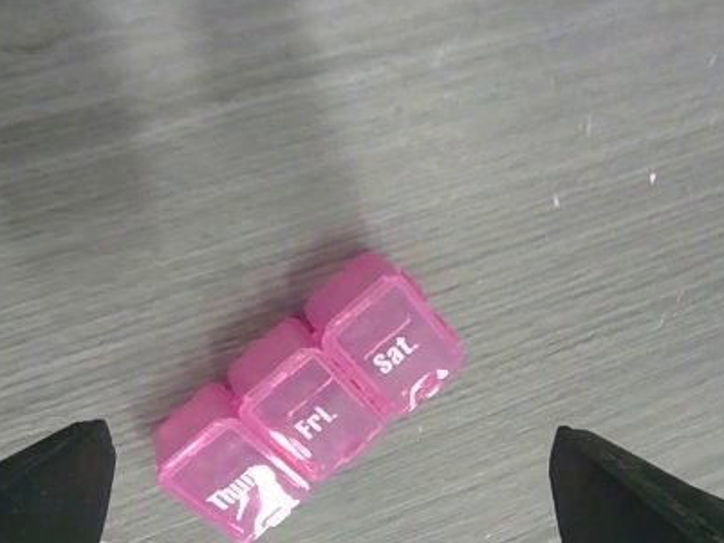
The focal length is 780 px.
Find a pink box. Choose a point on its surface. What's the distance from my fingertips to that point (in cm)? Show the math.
Where the fingertips would meet: at (326, 439), depth ≈ 14.9 cm
Pink box: at (302, 404), depth ≈ 20.9 cm
Forward = object depth - fingertip depth = 20.9 - 14.9 = 6.0 cm
Right of the fingertips ≈ -0.8 cm
Down from the fingertips ≈ -0.2 cm
Straight-line distance = sqrt(forward^2 + right^2 + down^2) = sqrt(6.0^2 + (-0.8)^2 + (-0.2)^2) = 6.1 cm
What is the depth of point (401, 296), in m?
0.208
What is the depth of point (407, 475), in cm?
26.5
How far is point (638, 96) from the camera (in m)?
0.226
